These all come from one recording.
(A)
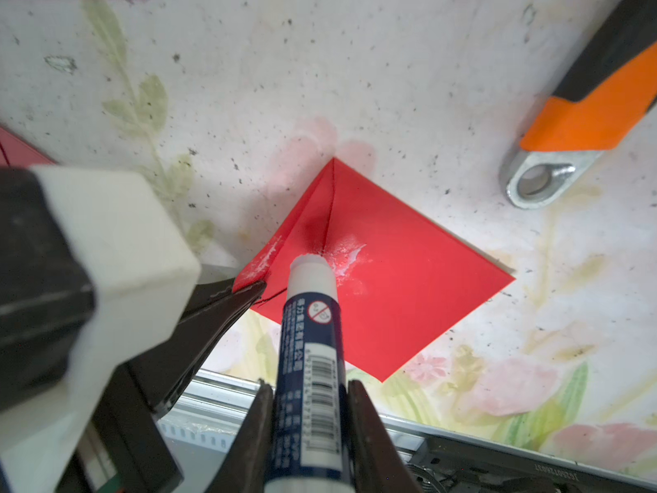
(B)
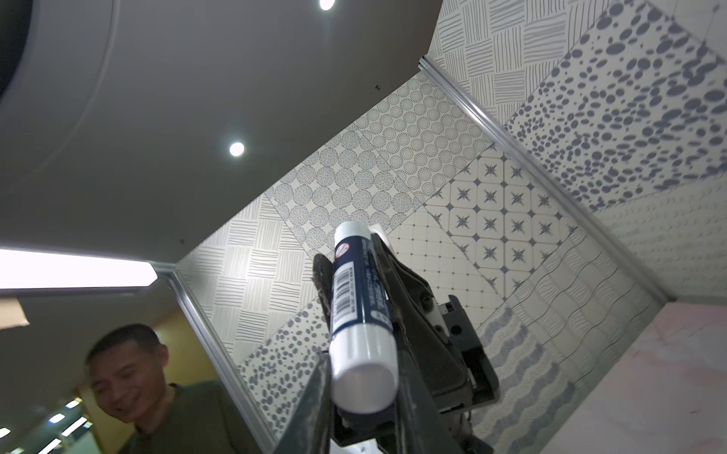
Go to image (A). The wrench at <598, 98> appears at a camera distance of 0.098m.
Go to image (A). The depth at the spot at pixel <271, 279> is 0.167m.
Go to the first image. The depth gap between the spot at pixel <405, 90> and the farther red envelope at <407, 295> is 0.053m.
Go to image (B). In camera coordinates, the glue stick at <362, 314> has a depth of 0.090m.
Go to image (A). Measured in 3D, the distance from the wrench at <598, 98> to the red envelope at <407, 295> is 0.107m.
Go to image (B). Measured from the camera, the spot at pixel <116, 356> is 0.663m away.
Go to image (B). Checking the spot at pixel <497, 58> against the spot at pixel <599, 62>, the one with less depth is the spot at pixel <599, 62>.
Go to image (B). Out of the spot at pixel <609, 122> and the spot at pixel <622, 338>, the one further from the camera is the spot at pixel <622, 338>.
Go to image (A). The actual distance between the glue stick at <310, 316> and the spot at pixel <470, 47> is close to 0.109m.
